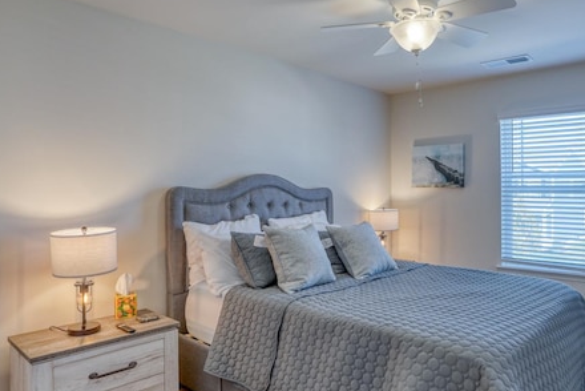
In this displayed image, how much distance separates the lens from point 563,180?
12.5 feet

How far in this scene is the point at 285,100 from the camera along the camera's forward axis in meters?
3.94

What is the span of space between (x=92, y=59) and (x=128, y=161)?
2.18 feet

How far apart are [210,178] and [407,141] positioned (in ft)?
8.45

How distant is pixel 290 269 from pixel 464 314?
3.59ft

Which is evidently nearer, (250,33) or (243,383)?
(243,383)

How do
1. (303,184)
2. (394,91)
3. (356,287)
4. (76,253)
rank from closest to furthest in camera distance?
(76,253) → (356,287) → (303,184) → (394,91)

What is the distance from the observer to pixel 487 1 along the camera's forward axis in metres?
2.02

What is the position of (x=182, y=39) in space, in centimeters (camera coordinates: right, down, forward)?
(-79, -114, 325)

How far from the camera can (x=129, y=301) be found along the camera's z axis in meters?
2.72

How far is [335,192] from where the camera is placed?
14.7 feet

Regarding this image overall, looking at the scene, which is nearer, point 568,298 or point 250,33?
point 568,298

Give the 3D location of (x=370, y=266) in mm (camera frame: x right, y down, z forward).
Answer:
(570, 514, 3092)

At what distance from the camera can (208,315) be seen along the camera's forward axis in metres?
2.87

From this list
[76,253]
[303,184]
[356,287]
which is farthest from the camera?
[303,184]

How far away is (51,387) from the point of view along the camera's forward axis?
7.06ft

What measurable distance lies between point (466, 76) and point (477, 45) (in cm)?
97

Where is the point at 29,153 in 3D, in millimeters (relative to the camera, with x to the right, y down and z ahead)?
(-1465, -236, 2585)

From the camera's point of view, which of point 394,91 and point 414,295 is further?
point 394,91

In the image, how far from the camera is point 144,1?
8.93 feet

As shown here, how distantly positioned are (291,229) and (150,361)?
115 centimetres

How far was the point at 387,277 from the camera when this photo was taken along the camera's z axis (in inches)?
120

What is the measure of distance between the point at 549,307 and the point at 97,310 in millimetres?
2664
